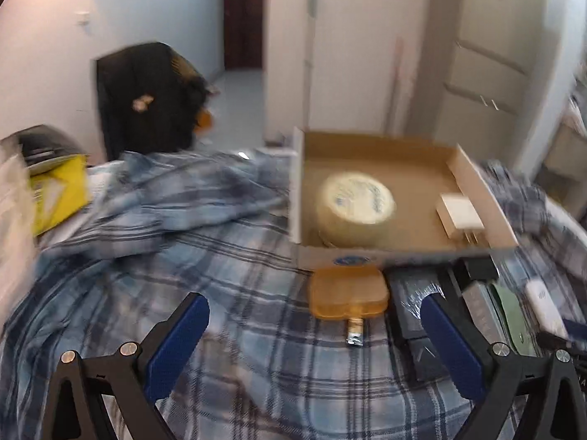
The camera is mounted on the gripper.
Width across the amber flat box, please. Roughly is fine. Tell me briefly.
Measured across, the amber flat box comes to 43 mm.

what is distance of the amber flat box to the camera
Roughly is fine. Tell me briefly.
The range from the camera to the amber flat box is 189 mm.

